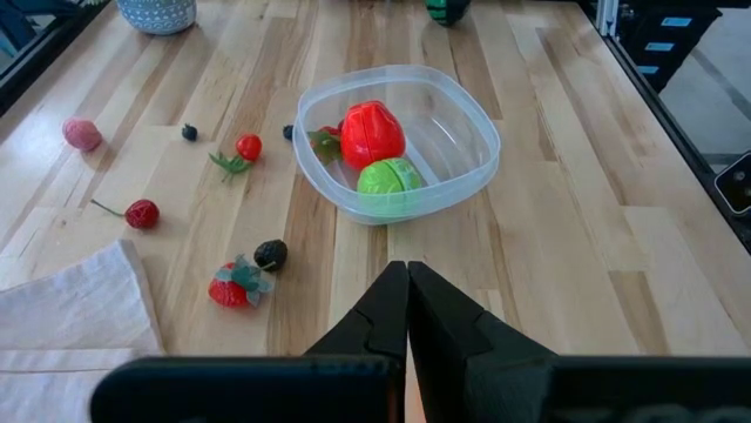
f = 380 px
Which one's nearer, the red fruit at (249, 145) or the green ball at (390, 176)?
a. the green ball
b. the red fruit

a

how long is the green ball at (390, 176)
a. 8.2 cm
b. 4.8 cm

b

